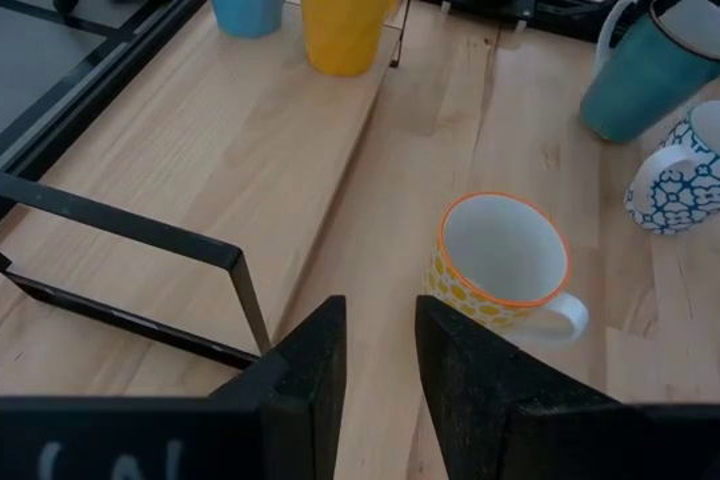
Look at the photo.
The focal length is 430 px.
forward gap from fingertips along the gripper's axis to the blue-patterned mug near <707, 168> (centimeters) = 25.1
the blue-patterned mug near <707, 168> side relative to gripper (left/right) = right
